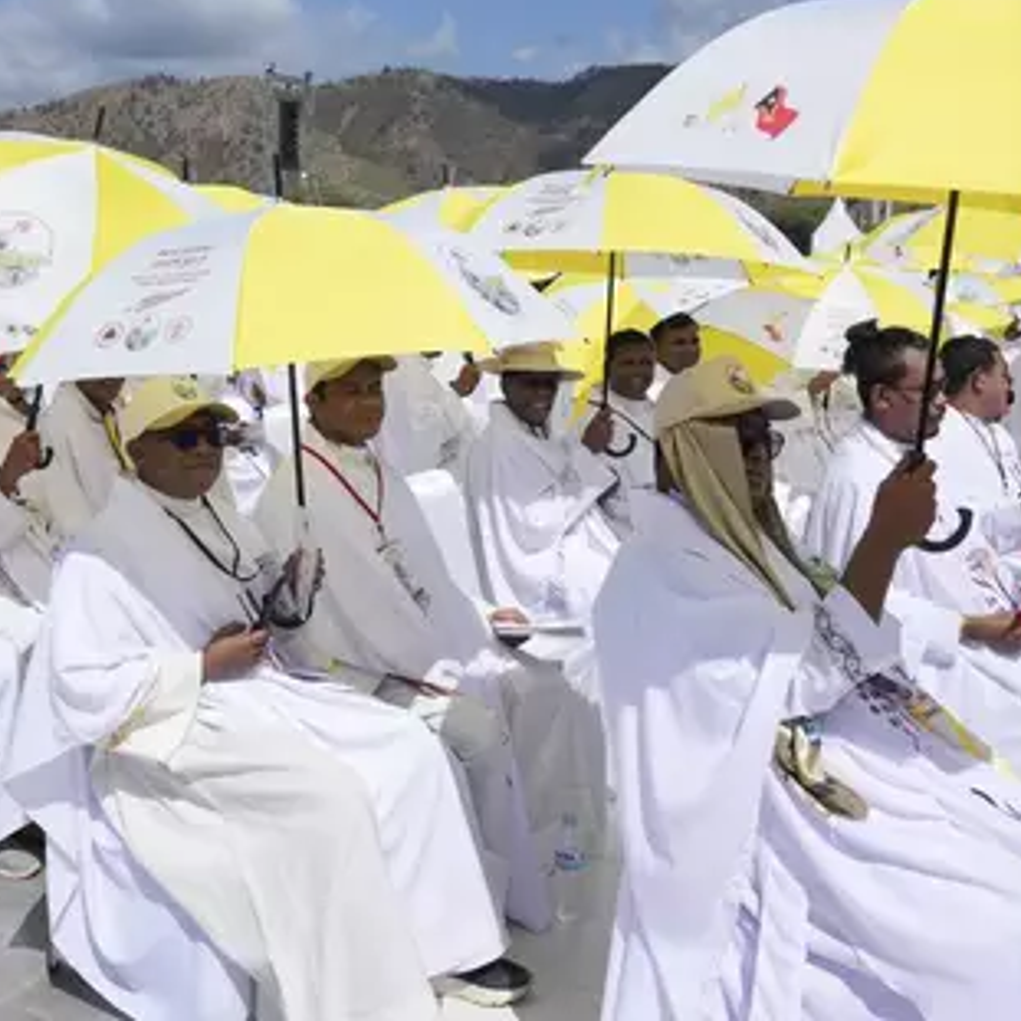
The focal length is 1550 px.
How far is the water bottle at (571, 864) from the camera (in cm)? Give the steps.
Opposite edges: (567, 818), (574, 918)
Real size ≈ 32.2 cm
Apparent size = √((574 − 567)² + (918 − 818)²) = 100 px
Depth = focal length × real size / apparent size = 1550 × 32.2 / 100 = 499.1 cm
